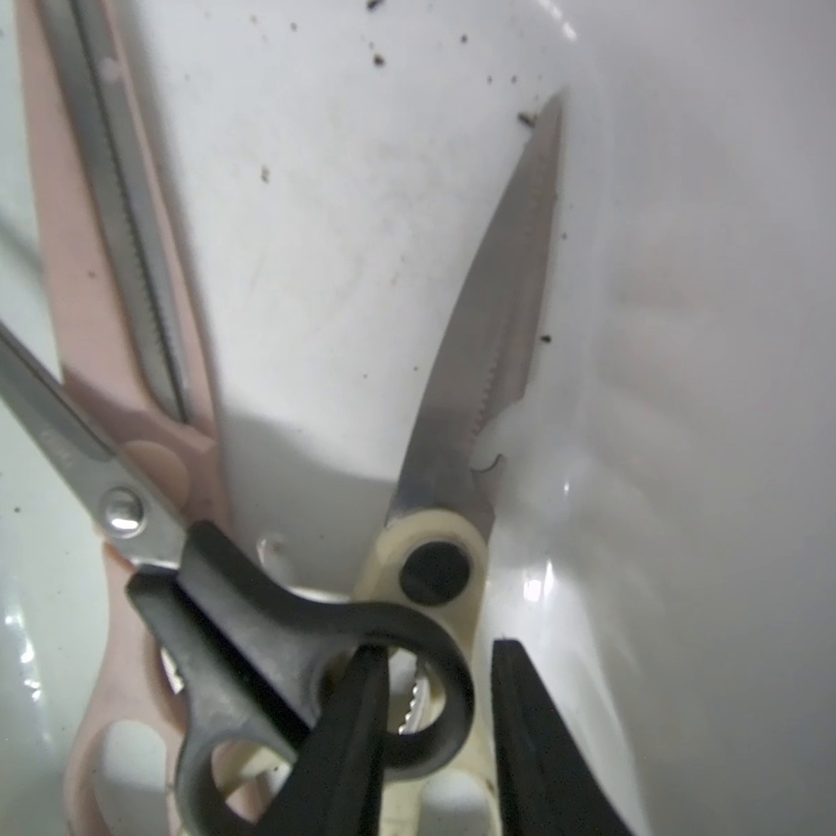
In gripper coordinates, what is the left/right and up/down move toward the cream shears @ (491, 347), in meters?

0.008 m right and 0.058 m up

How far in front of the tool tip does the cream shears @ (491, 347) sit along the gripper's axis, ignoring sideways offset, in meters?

about 0.024 m

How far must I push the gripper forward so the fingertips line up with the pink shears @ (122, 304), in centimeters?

about 2.8 cm

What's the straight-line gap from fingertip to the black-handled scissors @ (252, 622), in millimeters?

about 40 mm

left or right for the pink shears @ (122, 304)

left

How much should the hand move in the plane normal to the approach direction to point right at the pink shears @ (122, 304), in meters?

0.063 m left and 0.064 m up

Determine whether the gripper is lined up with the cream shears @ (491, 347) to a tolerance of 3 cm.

no

